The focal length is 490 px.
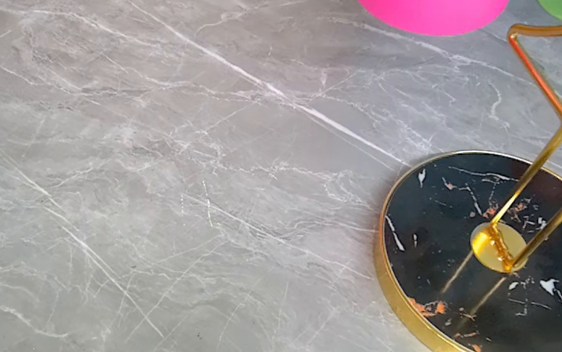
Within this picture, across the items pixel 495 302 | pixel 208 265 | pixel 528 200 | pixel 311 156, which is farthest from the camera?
pixel 311 156

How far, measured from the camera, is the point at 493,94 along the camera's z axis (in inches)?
17.96

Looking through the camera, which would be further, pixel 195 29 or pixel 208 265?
pixel 195 29

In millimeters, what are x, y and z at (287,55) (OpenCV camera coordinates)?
(2, -103, 476)

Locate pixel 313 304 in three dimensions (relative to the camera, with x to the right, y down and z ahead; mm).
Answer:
(20, 83, 334)

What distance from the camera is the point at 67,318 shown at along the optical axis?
31.7 centimetres

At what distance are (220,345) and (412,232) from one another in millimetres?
150

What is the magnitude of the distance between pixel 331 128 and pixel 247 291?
6.18 inches

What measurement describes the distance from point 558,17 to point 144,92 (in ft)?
1.30

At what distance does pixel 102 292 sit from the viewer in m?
0.33

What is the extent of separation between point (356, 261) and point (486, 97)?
19.6cm

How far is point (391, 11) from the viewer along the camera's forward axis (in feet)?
0.89

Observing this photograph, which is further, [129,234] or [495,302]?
[129,234]

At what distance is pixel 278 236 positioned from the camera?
1.192ft

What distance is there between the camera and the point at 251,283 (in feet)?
1.12

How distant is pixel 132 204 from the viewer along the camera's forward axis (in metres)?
0.37

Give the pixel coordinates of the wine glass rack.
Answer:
[505,268]

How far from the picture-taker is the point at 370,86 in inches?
17.96
